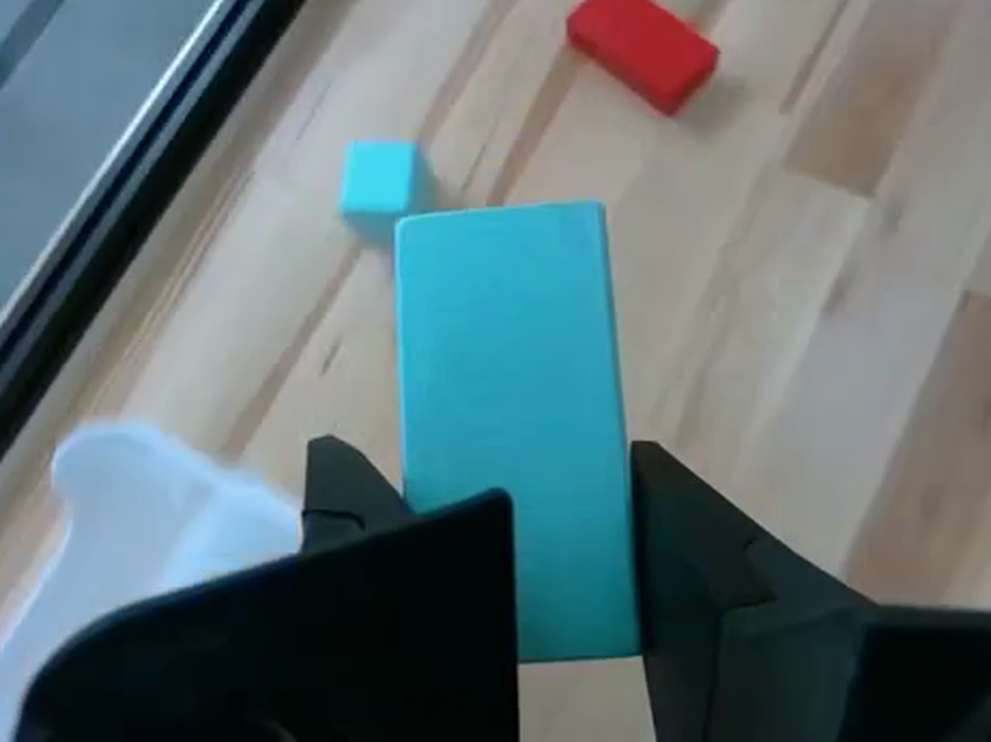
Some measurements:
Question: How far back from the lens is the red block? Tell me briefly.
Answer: Estimated at 28.7 cm.

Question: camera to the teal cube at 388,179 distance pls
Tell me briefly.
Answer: It's 26.7 cm away.

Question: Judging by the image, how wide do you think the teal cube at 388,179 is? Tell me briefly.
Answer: About 3.4 cm.

